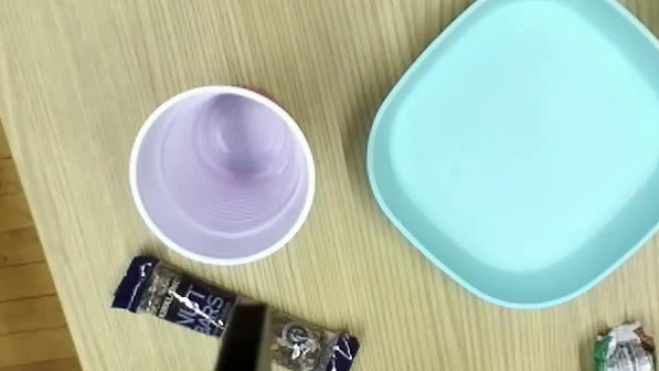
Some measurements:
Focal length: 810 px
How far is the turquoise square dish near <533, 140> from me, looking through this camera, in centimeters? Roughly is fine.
The camera is 52 centimeters from the turquoise square dish near <533, 140>.
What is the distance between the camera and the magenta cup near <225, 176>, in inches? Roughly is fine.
20 inches or so.
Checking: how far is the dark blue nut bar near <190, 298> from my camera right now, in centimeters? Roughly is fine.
53 centimeters, roughly.
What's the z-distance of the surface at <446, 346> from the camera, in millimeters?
Around 557 millimeters.
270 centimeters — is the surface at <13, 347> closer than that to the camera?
yes
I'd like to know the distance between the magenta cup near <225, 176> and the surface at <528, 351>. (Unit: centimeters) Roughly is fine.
It comes to 24 centimeters.
